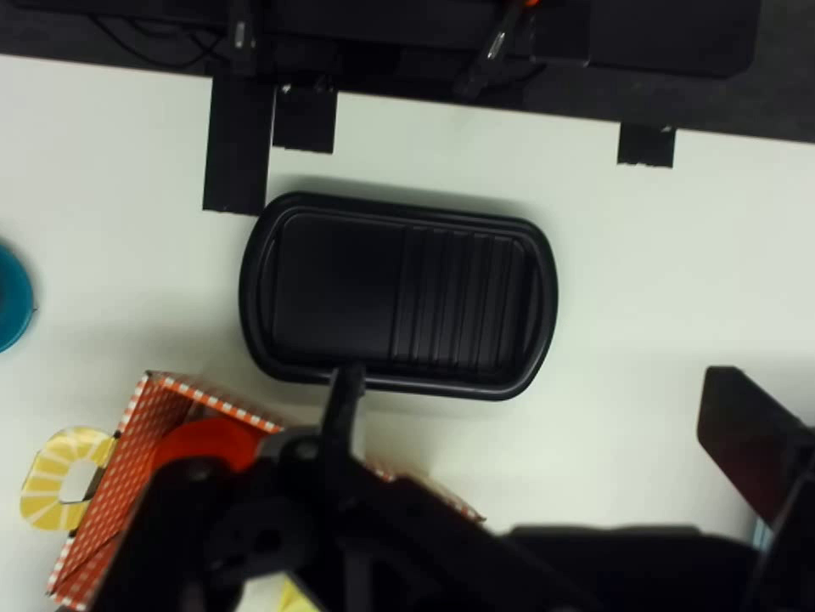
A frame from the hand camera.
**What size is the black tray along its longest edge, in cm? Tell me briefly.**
Looks like 25.4 centimeters.

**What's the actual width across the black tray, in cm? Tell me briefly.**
My estimate is 14.9 centimeters.

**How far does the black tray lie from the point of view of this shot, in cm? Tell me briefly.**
Around 52.6 centimeters.

